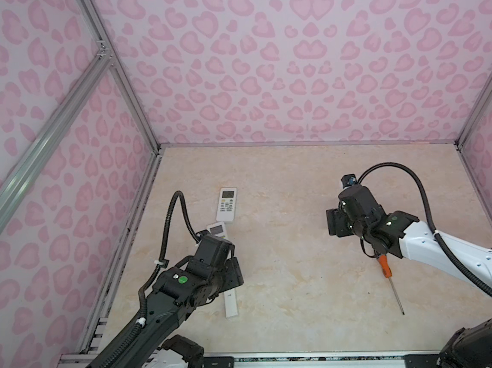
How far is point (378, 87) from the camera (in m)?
1.08
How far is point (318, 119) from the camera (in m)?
1.18
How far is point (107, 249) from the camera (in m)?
0.98
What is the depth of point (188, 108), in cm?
112.9
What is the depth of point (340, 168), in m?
1.17
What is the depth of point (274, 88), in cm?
108.1
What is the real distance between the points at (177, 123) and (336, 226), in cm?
73.5
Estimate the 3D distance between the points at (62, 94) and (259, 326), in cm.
75.7
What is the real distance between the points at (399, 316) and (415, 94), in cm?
71.9
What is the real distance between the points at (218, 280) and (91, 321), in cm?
46.5
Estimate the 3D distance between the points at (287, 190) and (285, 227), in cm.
14.4
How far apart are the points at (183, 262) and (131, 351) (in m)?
0.18
